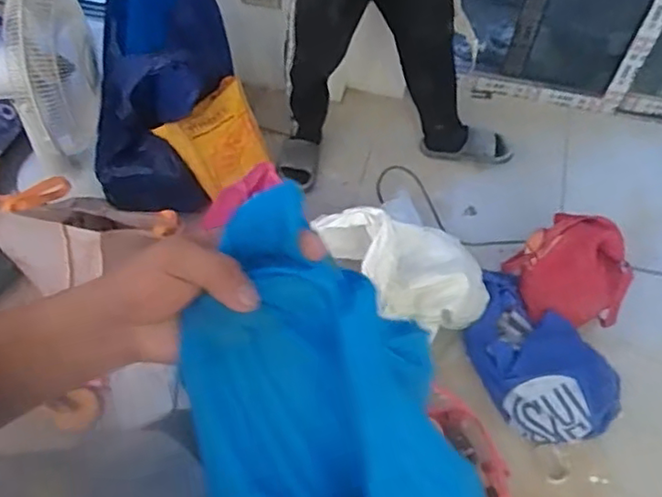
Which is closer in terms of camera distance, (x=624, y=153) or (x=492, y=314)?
(x=492, y=314)

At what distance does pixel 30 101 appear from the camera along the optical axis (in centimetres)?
141.8

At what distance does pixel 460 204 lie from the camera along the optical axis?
1734mm

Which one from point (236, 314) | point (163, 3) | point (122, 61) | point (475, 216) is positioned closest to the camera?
point (236, 314)

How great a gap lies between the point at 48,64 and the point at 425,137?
38.76 inches

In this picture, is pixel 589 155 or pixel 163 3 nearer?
pixel 163 3

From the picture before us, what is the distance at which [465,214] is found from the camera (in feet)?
5.654

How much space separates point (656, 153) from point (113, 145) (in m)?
1.547

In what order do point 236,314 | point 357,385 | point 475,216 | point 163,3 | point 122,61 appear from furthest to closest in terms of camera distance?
point 475,216 > point 163,3 > point 122,61 > point 357,385 > point 236,314

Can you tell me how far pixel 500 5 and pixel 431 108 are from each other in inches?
45.16

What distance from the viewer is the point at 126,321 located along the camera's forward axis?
36.4cm

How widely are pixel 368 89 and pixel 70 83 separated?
0.888 meters

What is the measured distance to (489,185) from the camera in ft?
5.688

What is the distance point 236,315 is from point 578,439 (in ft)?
4.111

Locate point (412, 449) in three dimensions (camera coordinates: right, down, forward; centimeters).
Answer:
(7.1, 17.6, 53.1)

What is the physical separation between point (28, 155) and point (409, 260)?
1098 millimetres

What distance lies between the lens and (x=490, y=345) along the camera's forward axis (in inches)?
56.72

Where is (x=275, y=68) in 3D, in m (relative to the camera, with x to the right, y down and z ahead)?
(-0.168, -0.549, 1.848)

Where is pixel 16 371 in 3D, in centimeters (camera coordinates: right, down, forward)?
(-19.7, 7.7, 38.0)

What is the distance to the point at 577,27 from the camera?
1.827m

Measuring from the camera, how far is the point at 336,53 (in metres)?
1.468

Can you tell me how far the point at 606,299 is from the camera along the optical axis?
1.481 metres

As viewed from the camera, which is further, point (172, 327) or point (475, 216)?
point (475, 216)
